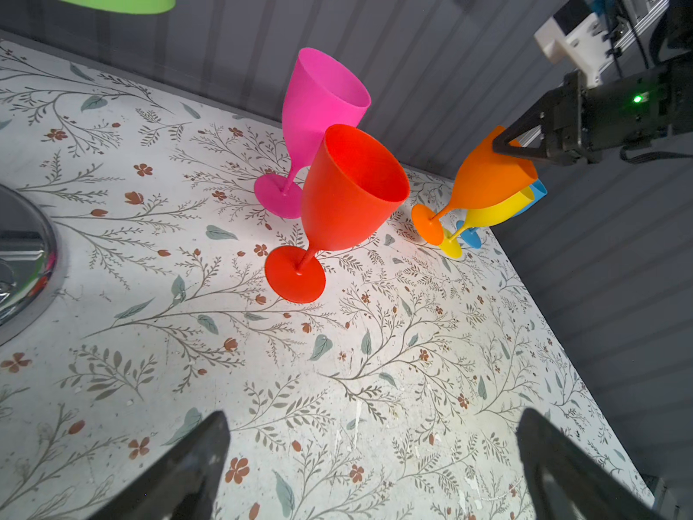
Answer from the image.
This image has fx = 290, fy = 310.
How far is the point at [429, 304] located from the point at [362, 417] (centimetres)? ~20.5 centimetres
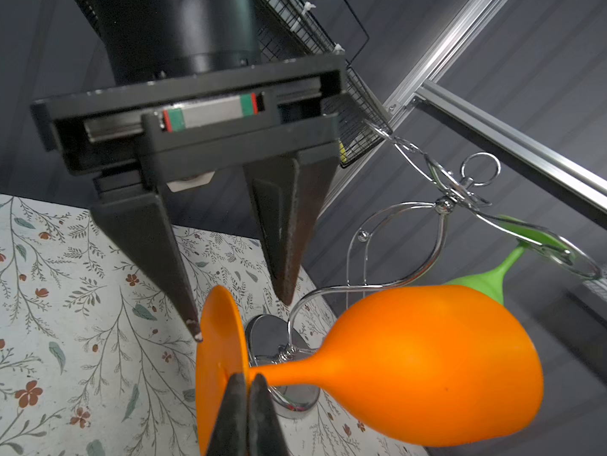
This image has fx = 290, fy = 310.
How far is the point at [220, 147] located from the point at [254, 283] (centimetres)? ~49.1 centimetres
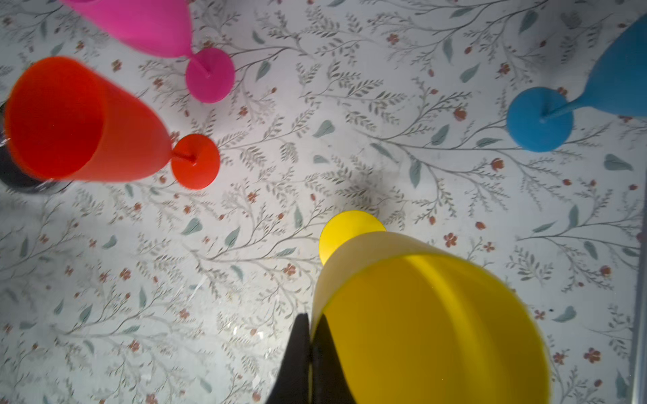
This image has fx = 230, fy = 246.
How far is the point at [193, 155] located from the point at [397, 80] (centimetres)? ~29.7 centimetres
